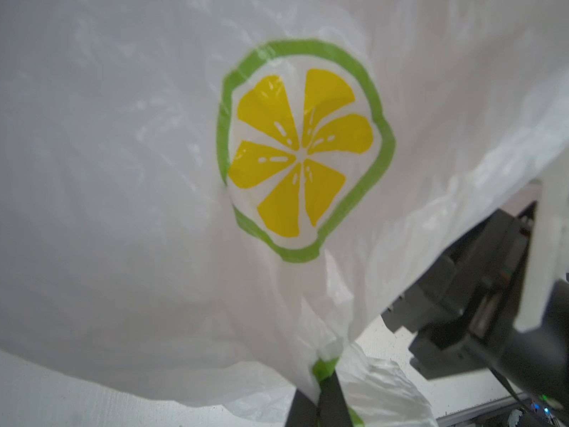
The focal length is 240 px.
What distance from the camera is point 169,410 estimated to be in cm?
20.8

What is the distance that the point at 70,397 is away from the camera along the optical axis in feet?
0.616

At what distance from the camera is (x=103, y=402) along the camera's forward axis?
19.3 cm

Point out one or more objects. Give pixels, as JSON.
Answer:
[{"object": "bag", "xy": [92, 185]}]

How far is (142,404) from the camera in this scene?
0.202 meters

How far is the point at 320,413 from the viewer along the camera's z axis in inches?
2.35

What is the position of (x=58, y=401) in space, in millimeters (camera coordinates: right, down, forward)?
(-168, 131, 185)

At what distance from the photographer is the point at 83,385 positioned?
0.190m

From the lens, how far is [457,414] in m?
0.312

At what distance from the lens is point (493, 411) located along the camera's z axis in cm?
33.0

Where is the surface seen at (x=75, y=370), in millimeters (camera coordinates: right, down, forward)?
(-149, 105, 178)

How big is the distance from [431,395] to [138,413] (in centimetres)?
34.7
